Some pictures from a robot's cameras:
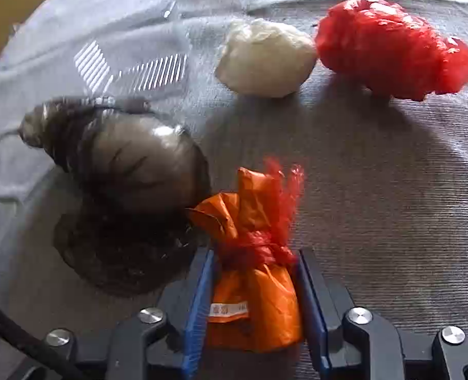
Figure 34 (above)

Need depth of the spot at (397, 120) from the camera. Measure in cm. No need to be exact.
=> 15 cm
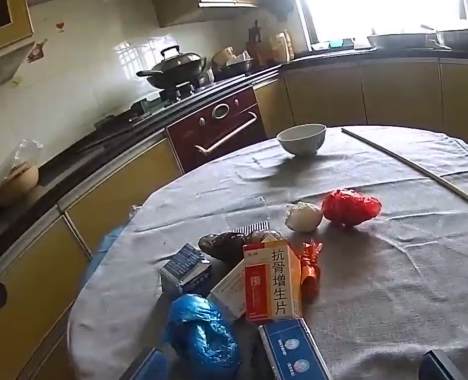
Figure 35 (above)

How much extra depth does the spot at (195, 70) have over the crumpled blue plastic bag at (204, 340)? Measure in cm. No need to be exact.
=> 114 cm
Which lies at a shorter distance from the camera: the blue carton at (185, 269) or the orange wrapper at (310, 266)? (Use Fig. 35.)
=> The orange wrapper
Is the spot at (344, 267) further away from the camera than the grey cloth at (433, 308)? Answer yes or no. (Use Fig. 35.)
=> Yes
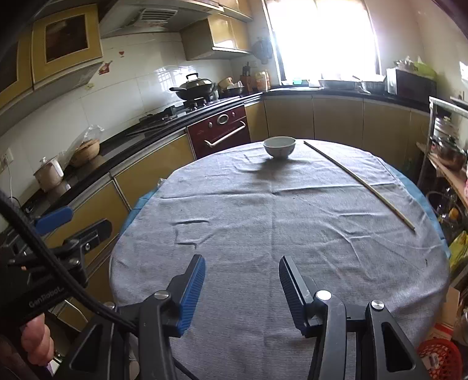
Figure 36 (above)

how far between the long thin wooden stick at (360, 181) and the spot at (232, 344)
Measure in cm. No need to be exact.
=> 49 cm
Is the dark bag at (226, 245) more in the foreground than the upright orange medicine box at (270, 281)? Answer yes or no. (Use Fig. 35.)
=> No
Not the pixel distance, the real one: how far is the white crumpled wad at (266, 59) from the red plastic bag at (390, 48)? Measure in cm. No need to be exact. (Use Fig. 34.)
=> 6 cm
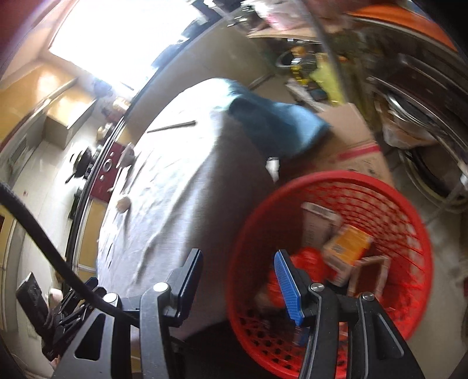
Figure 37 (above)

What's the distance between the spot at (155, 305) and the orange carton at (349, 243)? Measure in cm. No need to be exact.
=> 22 cm
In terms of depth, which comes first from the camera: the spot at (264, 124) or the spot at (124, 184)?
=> The spot at (264, 124)
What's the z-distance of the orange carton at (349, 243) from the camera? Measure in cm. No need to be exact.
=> 20 cm
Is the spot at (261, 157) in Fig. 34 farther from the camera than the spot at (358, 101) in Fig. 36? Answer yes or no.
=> No
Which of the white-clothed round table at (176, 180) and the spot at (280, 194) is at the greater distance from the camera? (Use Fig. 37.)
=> The white-clothed round table at (176, 180)
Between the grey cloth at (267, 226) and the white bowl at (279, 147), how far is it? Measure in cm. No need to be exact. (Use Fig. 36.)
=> 30 cm
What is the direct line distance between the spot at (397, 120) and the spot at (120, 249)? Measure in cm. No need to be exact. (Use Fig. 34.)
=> 15 cm
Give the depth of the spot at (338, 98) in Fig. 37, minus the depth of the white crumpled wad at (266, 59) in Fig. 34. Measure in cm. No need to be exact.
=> 31 cm
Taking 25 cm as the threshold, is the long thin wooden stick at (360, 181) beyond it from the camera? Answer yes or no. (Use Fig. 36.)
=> Yes
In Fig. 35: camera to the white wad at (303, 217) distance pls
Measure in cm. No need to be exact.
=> 42 cm
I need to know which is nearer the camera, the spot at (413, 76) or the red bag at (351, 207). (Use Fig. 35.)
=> The red bag at (351, 207)
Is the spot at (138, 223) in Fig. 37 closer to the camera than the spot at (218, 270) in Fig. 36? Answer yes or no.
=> No
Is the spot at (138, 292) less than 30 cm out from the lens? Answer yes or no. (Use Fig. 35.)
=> No
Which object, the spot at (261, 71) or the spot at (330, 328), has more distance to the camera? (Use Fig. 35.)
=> The spot at (261, 71)
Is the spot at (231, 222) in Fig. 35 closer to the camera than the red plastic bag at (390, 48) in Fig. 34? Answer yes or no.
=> No
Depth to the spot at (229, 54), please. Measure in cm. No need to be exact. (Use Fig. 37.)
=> 108 cm
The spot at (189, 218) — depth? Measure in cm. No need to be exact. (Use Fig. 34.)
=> 14 cm
